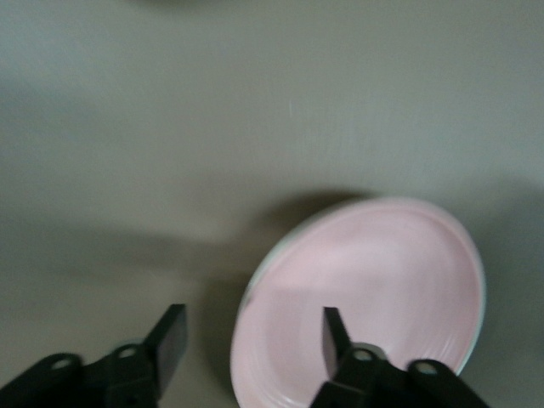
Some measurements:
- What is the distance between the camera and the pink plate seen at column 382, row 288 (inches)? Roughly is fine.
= 9
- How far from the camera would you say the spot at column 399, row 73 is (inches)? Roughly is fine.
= 9
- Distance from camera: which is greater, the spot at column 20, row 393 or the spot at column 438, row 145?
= spot at column 438, row 145
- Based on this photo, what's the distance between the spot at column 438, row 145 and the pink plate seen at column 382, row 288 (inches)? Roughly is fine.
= 4
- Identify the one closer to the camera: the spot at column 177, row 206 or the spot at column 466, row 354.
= spot at column 177, row 206
